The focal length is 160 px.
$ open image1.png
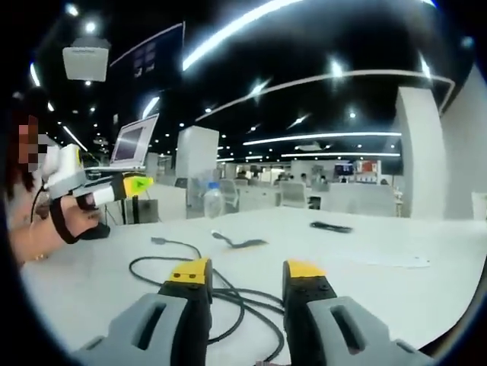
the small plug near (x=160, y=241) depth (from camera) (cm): 31
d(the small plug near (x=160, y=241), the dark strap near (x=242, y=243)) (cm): 20
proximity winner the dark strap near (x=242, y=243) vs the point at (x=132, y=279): point at (x=132, y=279)
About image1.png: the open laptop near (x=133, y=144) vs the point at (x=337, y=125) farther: point at (x=337, y=125)
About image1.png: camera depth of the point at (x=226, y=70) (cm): 239
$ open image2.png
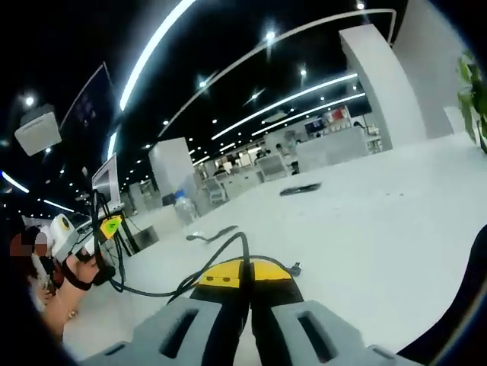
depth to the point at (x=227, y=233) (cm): 39
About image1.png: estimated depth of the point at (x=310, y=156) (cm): 511
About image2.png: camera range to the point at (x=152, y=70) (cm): 175
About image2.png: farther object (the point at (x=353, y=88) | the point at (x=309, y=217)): point at (x=353, y=88)
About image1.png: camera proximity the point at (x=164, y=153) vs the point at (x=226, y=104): point at (x=226, y=104)
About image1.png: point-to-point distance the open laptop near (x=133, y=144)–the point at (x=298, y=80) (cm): 271
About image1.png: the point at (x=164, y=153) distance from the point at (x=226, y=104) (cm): 267
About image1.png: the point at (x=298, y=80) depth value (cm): 230
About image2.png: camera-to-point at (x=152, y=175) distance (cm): 448
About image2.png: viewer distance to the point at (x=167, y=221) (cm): 184
